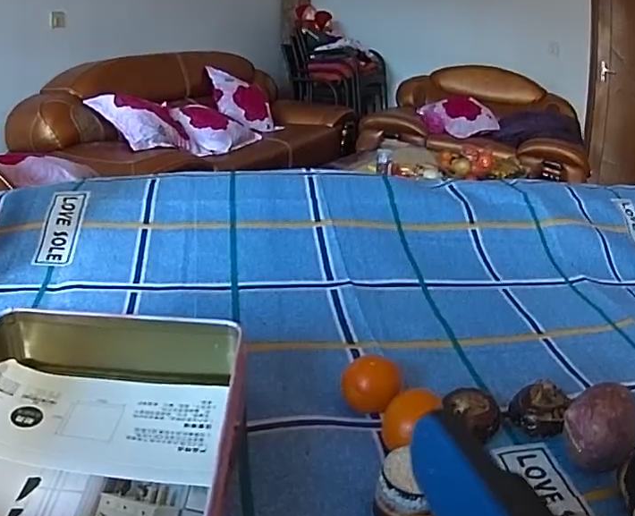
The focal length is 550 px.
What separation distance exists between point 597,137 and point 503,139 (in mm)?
1196

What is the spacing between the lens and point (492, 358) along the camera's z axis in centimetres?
36.7

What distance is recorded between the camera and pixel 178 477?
24.4 cm

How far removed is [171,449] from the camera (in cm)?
26.2

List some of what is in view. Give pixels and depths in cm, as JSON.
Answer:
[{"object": "open pink tin", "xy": [99, 478], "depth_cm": 23.4}]

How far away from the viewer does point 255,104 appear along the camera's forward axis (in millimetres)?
3199

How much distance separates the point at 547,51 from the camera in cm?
378.5

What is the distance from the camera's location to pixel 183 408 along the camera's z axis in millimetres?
292

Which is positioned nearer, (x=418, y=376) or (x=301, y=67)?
(x=418, y=376)

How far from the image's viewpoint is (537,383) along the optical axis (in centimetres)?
30.2

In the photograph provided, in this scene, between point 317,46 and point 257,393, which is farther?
point 317,46

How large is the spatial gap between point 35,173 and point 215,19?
2.67m

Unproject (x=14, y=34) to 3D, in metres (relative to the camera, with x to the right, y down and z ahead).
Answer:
(-1.417, -1.116, 2.202)

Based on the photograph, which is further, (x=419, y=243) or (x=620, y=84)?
(x=620, y=84)

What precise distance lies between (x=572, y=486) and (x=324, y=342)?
191 millimetres

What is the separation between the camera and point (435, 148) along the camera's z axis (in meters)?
3.10

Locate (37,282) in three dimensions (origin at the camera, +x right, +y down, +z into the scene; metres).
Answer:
(-0.226, 0.020, 0.402)

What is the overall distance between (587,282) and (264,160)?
2324 millimetres
